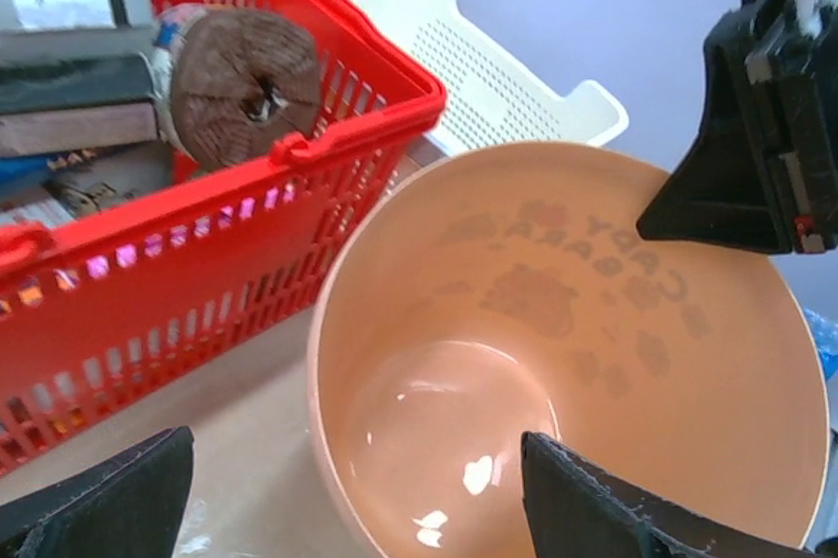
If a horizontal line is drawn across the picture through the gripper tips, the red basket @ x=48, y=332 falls above it.
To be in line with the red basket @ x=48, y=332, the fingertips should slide 6.8 in to the left.
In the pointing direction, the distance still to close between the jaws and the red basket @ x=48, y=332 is 5.0 in.
